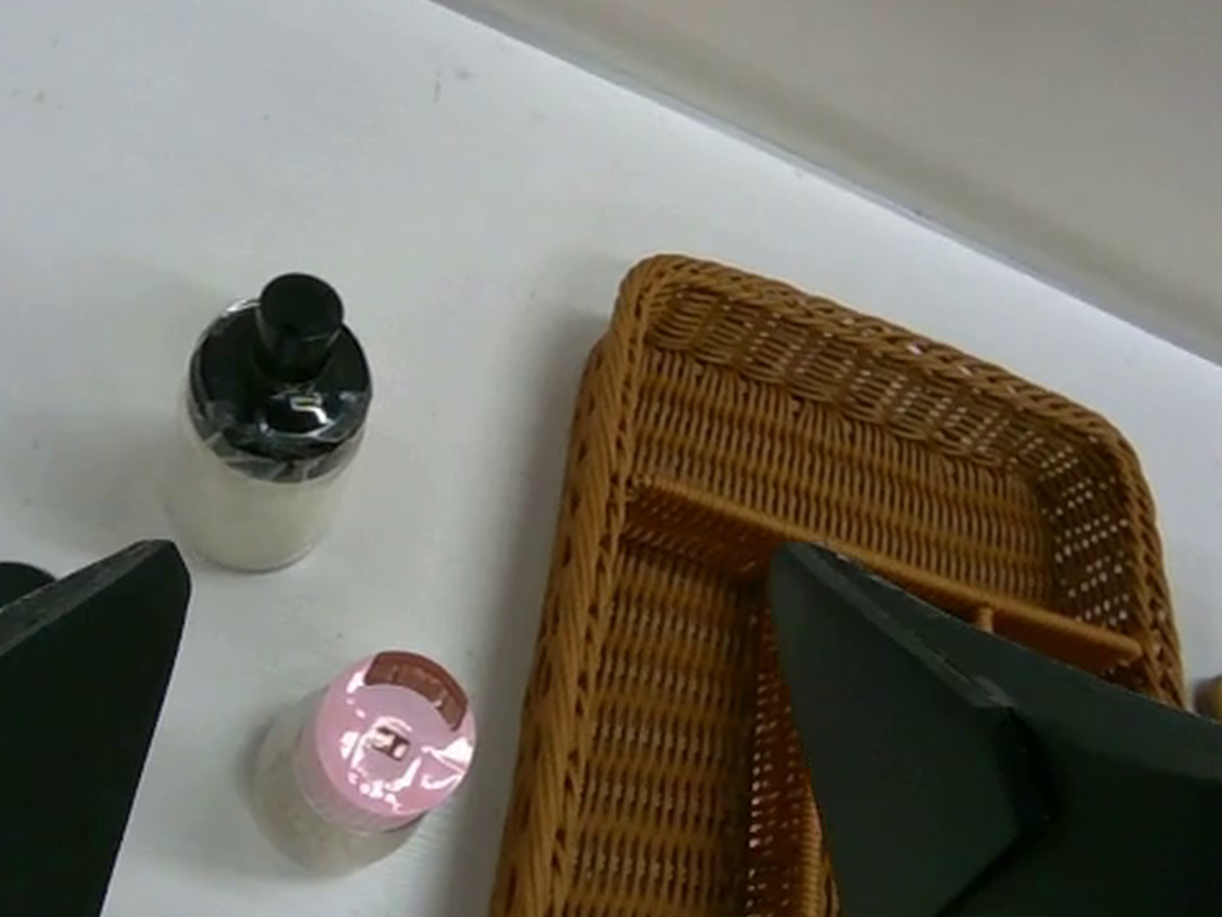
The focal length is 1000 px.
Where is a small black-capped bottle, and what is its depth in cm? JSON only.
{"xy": [275, 399], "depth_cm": 30.7}
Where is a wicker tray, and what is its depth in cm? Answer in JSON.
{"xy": [756, 414], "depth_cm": 50.2}
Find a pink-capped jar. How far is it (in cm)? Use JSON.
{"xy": [360, 759], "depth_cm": 27.7}
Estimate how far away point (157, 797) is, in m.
0.352
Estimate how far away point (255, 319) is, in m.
0.304
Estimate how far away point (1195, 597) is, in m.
0.567
